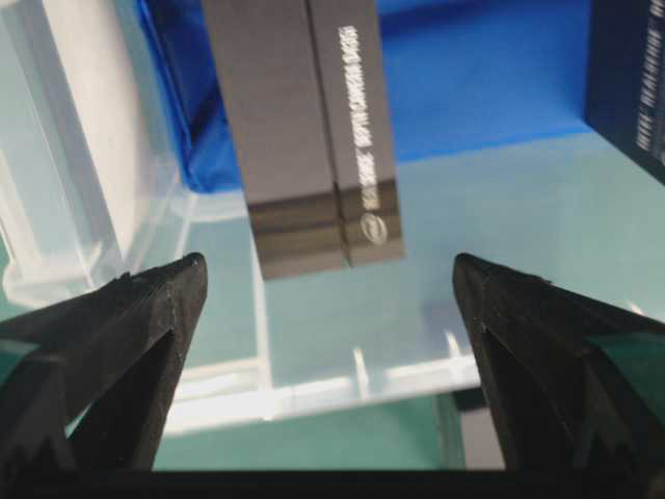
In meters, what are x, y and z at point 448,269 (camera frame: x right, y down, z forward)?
(0.048, 0.010, 0.249)

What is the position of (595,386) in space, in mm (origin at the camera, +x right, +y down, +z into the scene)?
(38, 19, 90)

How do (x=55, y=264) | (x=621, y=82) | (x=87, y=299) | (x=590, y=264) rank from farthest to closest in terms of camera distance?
(x=621, y=82) → (x=590, y=264) → (x=55, y=264) → (x=87, y=299)

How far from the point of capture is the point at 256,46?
0.202m

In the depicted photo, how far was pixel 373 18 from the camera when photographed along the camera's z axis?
0.659 ft

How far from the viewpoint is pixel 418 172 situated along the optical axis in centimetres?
31.4

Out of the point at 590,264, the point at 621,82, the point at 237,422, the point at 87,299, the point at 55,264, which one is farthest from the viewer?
the point at 621,82

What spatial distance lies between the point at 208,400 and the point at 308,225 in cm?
6.8

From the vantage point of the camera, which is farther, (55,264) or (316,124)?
(316,124)

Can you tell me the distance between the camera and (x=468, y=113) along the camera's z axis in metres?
0.312

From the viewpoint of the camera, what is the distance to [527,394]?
5.24 inches

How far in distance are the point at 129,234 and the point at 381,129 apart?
0.299ft

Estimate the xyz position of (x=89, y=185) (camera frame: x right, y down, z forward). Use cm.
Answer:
(-6.6, -1.7, 18.8)

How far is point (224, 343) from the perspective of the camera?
0.731 feet

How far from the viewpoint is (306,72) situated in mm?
207

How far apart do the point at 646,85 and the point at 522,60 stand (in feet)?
0.206

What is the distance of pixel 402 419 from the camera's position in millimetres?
434

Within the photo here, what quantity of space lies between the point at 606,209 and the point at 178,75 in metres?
0.188

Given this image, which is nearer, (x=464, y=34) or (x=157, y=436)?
(x=157, y=436)

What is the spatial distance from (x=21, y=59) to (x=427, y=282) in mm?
152

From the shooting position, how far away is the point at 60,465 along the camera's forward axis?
0.308 ft

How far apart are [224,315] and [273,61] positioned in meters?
0.091
